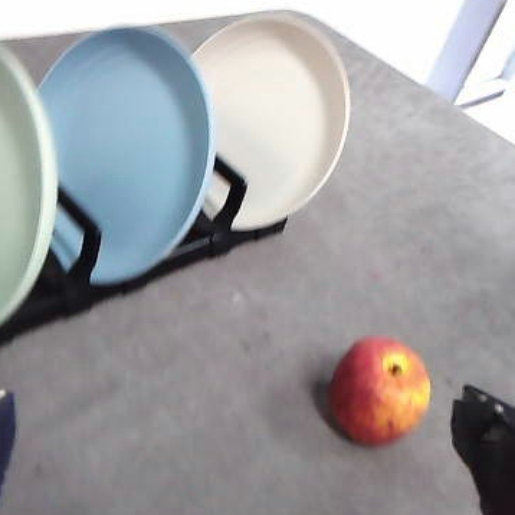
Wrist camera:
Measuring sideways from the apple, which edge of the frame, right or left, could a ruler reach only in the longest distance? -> left
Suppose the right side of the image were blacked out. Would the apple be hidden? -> yes
